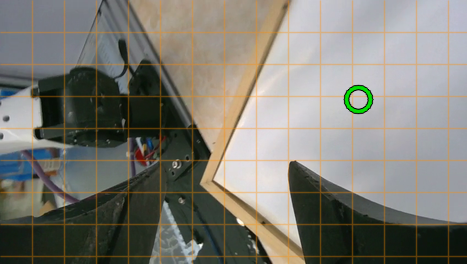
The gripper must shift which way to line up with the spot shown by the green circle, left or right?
right
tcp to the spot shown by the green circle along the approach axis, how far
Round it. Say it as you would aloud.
eight centimetres
